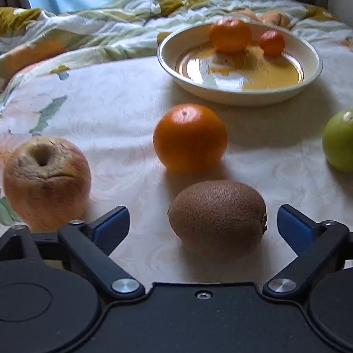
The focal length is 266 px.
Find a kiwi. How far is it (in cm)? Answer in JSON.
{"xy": [217, 218], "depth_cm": 14.8}
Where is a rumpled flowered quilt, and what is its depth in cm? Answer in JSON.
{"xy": [26, 43], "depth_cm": 70.1}
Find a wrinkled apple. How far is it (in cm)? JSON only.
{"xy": [47, 173], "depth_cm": 14.9}
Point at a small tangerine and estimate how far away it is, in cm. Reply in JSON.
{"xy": [272, 42], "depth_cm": 32.1}
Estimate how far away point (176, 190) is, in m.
0.204
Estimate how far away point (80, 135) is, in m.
0.249
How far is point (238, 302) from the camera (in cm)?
5.6
